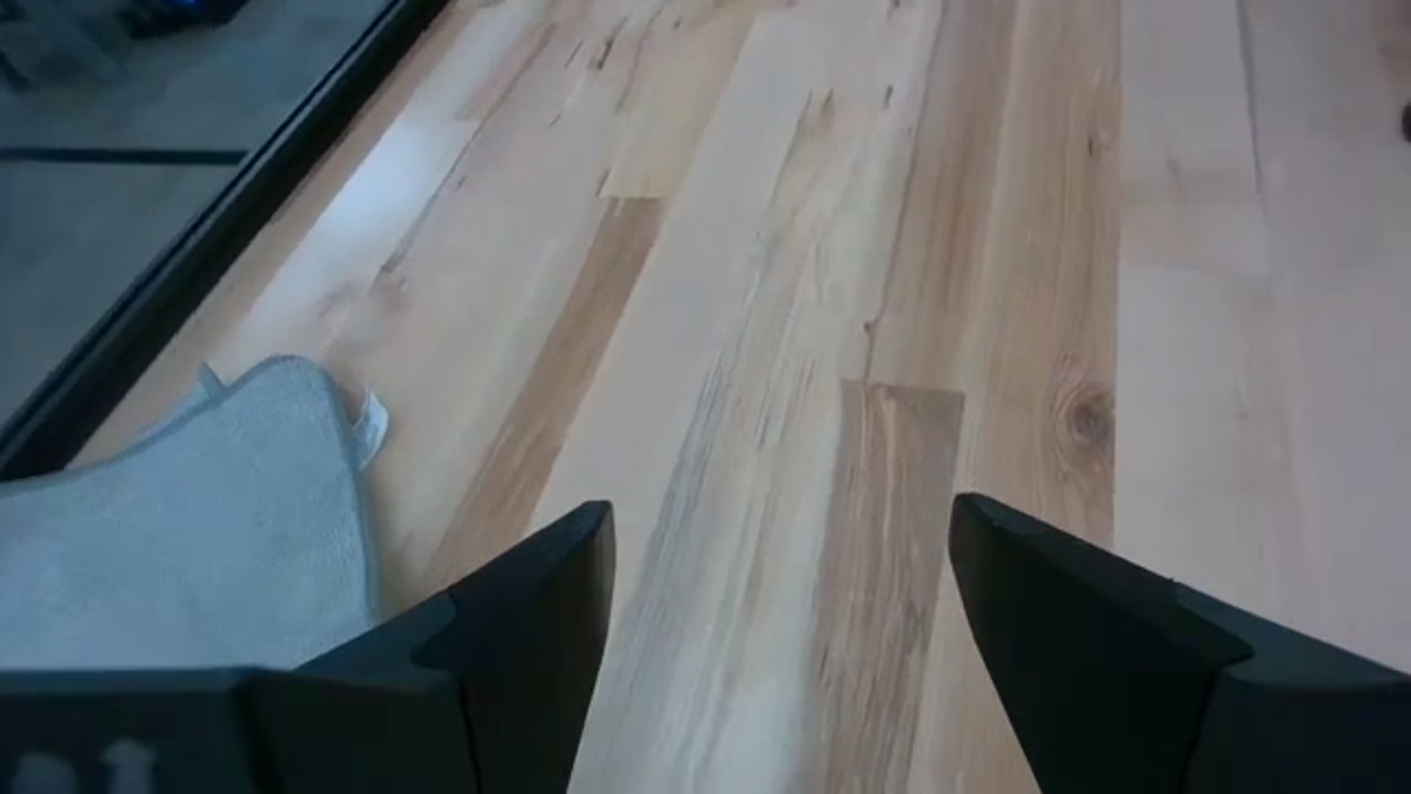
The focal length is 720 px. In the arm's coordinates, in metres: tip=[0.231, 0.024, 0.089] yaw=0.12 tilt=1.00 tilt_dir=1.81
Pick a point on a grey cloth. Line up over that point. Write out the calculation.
Grey cloth: pixel (188, 554)
Going straight down, the gripper lands at: (822, 700)
Offset right in the image ≈ -0.212 m
Offset up in the image ≈ 0.055 m
Image right, in the arm's axes = (cos(yaw), sin(yaw)) = (cos(0.12), sin(0.12)) = (0.993, 0.120)
Image up, in the arm's axes = (-sin(yaw), cos(yaw)) = (-0.120, 0.993)
Move = offset right · image right + offset up · image up = -0.212 · (0.993, 0.120) + 0.055 · (-0.120, 0.993) = (-0.217, 0.029) m
Goal = tip + move = (0.231, 0.024) + (-0.217, 0.029) = (0.014, 0.053) m
Length of the move = √((-0.217)² + 0.029²) = 0.219 m
Lined up before moving (within 0.02 m)? 0.219 ≥ 0.02, so no
